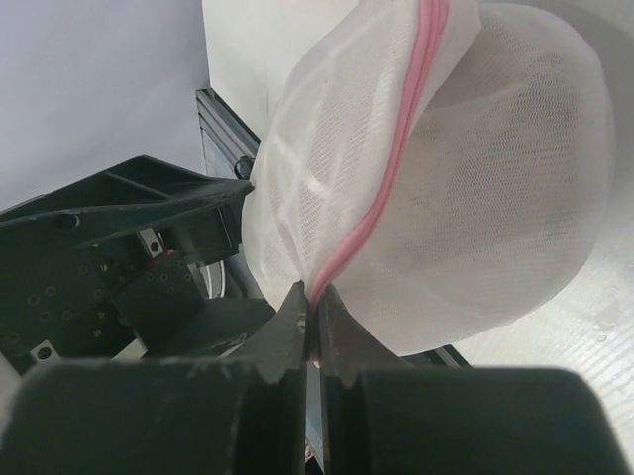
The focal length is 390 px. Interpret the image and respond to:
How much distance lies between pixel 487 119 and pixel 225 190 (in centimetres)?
11.4

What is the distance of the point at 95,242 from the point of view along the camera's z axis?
17.4 cm

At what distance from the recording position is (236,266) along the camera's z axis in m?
0.807

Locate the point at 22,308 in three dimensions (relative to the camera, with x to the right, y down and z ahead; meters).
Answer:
(-0.133, 0.029, 0.172)

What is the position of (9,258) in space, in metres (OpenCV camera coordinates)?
(-0.132, 0.007, 0.164)

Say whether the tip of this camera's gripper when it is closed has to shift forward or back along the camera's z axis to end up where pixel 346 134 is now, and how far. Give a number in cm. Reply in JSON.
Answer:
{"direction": "back", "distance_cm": 2.6}

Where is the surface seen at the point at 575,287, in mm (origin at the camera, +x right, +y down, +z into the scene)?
(137, 24, 205)

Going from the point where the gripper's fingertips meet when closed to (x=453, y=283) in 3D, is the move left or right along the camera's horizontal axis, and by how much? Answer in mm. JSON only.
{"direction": "right", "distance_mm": 54}

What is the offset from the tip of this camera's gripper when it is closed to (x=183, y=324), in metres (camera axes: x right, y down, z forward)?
(-0.081, 0.032, 0.086)

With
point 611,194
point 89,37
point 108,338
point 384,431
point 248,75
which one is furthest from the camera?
point 89,37

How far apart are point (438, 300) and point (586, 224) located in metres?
0.059

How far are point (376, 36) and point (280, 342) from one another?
0.101 m

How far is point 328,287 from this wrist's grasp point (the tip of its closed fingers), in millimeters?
21

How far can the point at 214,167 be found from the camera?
758mm

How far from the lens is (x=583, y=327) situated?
0.681 feet

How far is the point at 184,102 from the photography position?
705 mm

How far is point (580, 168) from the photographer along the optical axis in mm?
133

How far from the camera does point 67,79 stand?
1.920 ft

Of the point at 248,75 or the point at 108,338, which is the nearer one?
the point at 108,338

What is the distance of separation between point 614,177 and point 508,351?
0.135 metres

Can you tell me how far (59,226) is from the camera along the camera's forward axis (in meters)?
0.168

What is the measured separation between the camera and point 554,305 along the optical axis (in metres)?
0.219

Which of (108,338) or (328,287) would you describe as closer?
(328,287)

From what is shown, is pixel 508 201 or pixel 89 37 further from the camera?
pixel 89 37

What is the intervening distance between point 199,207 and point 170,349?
8.8 centimetres

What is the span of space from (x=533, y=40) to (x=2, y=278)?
9.01 inches

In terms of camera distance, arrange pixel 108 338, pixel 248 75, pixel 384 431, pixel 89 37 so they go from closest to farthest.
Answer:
pixel 384 431, pixel 108 338, pixel 248 75, pixel 89 37
